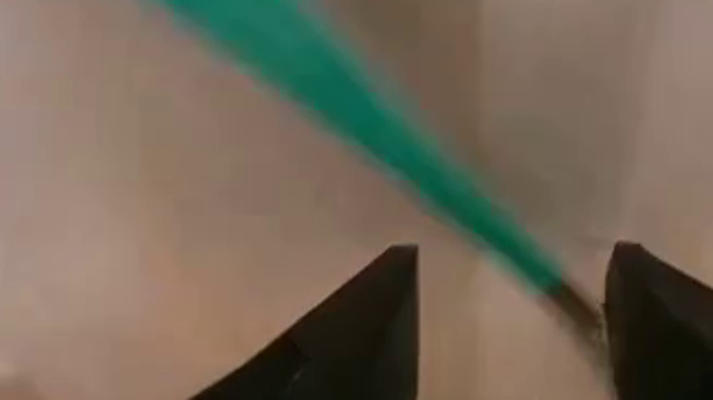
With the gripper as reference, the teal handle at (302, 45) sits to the left.
